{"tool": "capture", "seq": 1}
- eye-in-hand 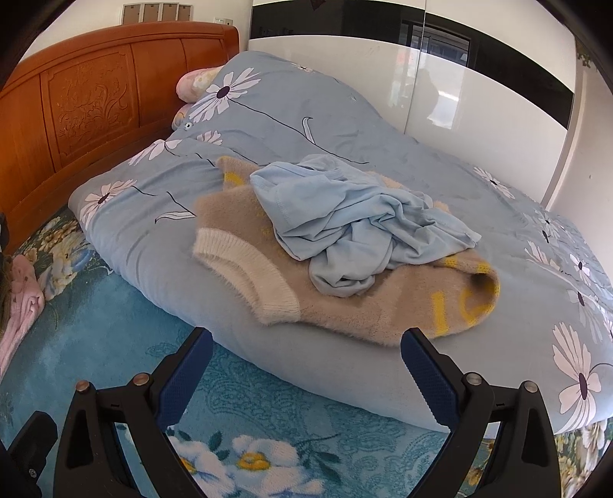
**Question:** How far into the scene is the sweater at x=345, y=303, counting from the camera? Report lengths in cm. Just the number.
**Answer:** 22.3

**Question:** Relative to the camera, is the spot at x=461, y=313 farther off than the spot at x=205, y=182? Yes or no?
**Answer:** no

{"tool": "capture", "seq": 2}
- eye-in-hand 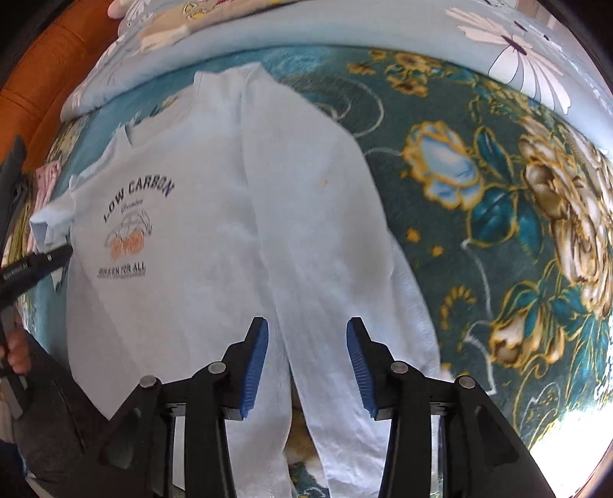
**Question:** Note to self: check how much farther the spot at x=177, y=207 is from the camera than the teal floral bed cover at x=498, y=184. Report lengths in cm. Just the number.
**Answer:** 4.7

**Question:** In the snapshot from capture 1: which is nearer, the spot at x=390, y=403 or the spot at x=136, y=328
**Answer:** spot at x=390, y=403

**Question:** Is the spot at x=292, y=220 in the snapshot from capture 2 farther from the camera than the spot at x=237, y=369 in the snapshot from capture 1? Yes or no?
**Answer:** no

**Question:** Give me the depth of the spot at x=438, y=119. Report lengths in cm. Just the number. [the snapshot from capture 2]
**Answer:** 16.0

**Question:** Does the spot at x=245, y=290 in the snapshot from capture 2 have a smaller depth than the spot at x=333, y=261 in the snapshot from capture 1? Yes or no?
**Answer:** yes

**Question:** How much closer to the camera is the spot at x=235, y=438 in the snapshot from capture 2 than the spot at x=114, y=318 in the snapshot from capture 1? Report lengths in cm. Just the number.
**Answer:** 11.1

